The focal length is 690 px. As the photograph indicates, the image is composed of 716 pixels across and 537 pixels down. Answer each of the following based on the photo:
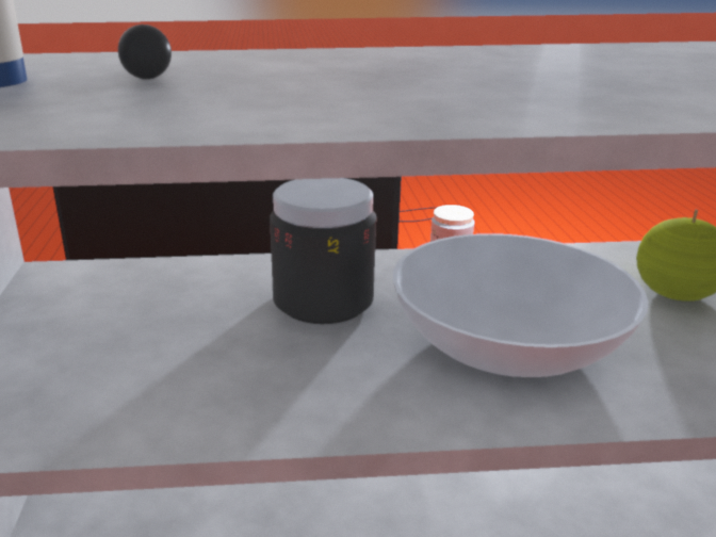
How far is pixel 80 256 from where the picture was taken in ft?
3.949

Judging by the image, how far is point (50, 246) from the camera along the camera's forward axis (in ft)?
5.167

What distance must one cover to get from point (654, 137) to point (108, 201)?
982mm

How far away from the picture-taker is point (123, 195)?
1131 millimetres

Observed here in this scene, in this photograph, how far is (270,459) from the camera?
0.394m

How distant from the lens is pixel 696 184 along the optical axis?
6.694ft

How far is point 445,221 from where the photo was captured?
146.6 cm

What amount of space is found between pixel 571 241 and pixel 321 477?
53.98 inches

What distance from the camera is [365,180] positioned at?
3.375ft

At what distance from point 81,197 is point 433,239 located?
0.725 meters

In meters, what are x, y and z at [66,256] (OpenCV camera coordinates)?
(-0.522, -0.022, 1.211)

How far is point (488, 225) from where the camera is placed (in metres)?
1.740

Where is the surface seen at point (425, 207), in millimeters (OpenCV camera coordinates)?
(178, -162, 1846)

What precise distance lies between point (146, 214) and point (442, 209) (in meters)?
0.653

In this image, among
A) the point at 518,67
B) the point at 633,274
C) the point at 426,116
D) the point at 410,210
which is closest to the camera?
the point at 426,116

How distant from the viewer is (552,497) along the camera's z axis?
0.632 m

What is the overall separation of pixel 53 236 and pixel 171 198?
2.208 ft

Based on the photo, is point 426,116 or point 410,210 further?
point 410,210

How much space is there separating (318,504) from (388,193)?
0.532 meters

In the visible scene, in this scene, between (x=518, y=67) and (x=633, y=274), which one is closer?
(x=518, y=67)

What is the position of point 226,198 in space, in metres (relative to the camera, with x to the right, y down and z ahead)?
(-0.209, -0.111, 1.092)

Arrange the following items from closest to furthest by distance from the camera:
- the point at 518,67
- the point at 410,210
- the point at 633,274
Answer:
the point at 518,67, the point at 633,274, the point at 410,210
